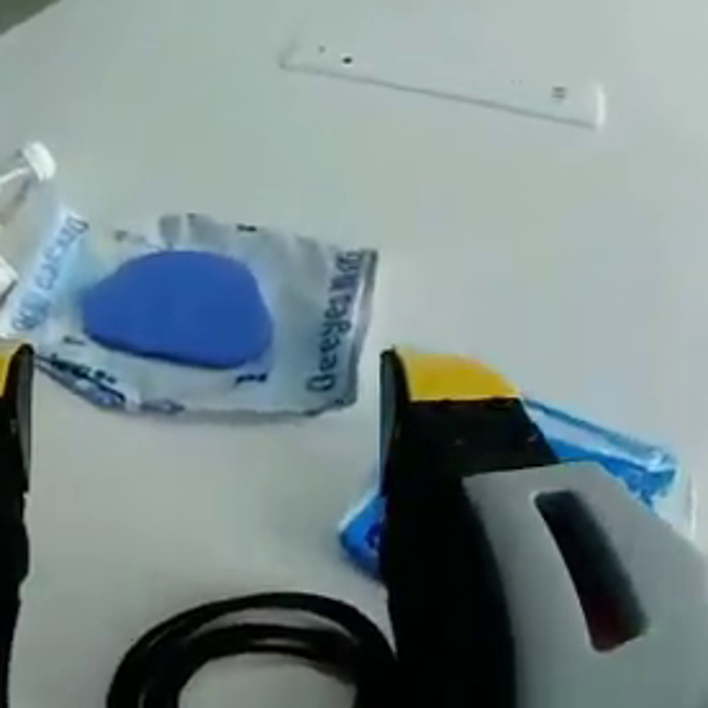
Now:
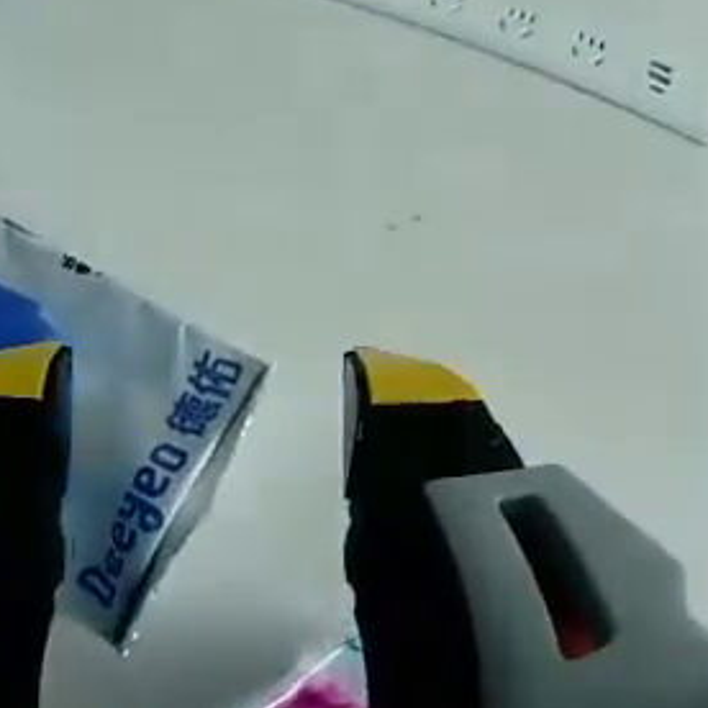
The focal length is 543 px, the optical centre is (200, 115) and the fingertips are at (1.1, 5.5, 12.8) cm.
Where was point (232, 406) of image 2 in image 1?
[364, 272]
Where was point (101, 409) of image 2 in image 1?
[288, 296]
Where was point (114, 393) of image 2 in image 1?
[289, 288]
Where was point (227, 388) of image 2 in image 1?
[358, 265]
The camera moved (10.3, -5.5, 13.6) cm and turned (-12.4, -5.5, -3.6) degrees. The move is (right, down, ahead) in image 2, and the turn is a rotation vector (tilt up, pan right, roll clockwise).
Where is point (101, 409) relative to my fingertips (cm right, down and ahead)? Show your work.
In image 1: (288, 296)
Lens distortion: too large to triangulate
Depth ~ 15.3 cm
Right of the camera ~ -3.2 cm
Down from the camera ~ 9.4 cm
From the fingertips = (right, down, depth) - fingertips = (-3.2, 9.4, 15.3) - (1.1, 5.5, 12.8) = (-4.3, 3.9, 2.5) cm
Is that point where the fingertips would close? no
